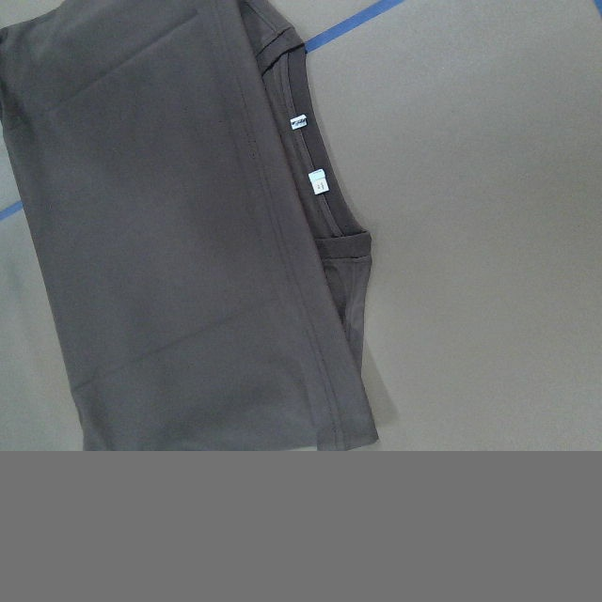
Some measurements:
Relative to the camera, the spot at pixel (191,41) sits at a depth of 40 centimetres.
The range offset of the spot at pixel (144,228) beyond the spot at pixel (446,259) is 9 centimetres.
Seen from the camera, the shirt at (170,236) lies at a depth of 41 centimetres.
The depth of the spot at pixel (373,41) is 35 centimetres.
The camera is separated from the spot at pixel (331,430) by 36 centimetres.
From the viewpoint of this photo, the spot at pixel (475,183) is 32 centimetres away.
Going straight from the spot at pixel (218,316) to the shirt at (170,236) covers 9 centimetres.
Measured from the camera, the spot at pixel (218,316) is 39 centimetres away.
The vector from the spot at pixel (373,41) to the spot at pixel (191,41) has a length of 17 centimetres.
